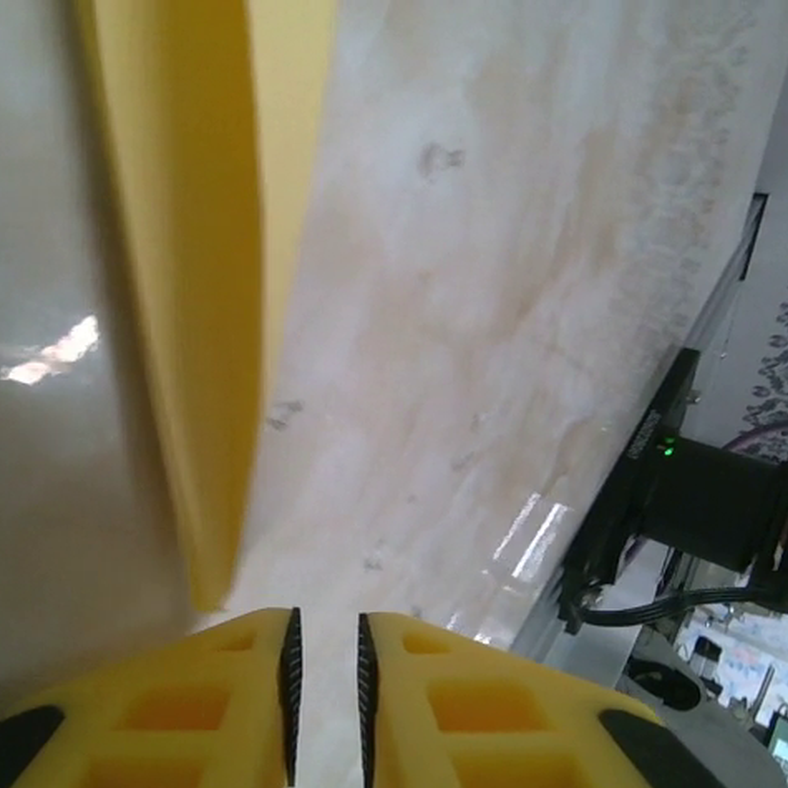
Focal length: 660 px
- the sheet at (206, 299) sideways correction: 0.014 m to the left.
